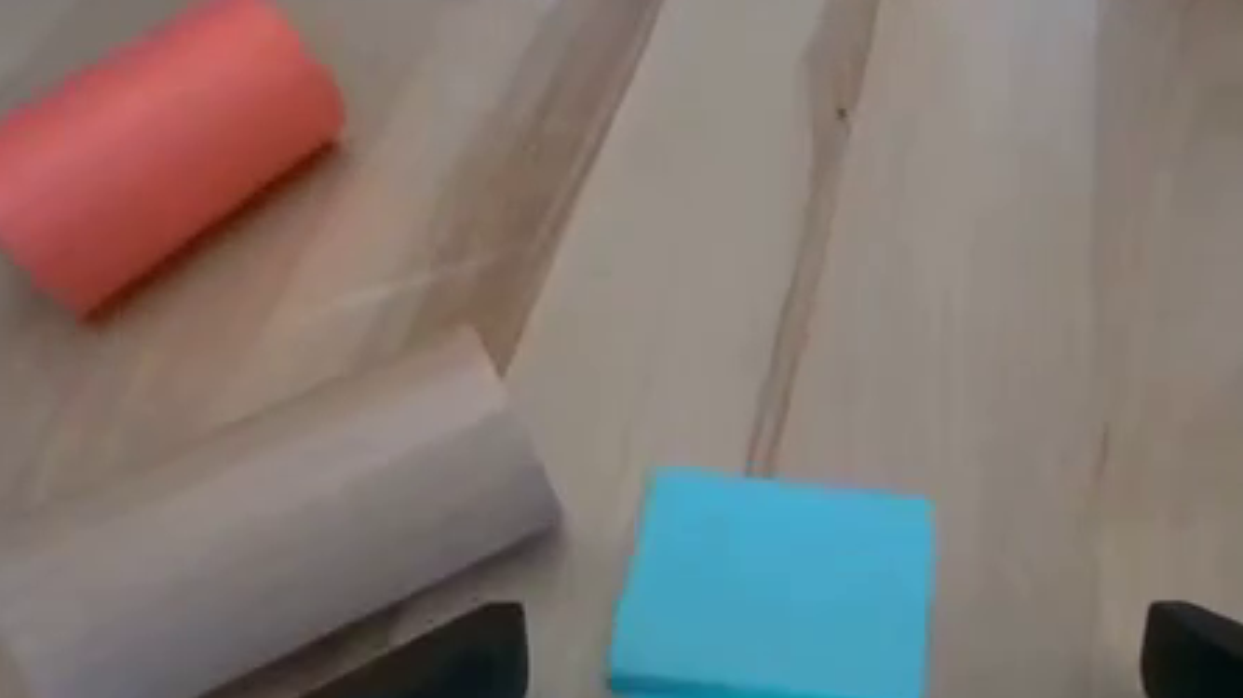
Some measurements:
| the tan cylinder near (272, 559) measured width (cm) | 3 |
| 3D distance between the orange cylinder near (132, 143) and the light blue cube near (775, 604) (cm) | 13 |
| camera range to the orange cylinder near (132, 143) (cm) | 15 |
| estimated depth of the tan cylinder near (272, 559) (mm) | 106 |
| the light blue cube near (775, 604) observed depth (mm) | 106 |
